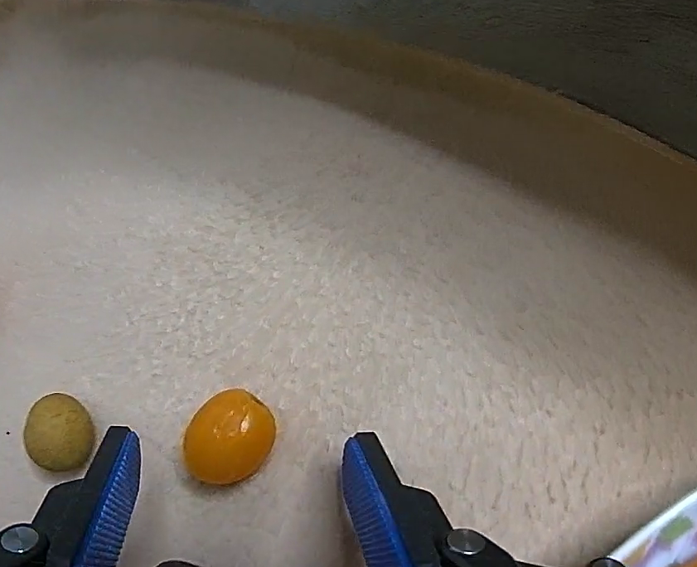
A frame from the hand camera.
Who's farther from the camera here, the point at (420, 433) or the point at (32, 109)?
point at (32, 109)

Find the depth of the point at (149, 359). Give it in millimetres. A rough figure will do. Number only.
158

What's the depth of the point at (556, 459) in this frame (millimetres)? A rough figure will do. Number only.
130

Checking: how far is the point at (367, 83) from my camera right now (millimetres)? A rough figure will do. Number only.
170

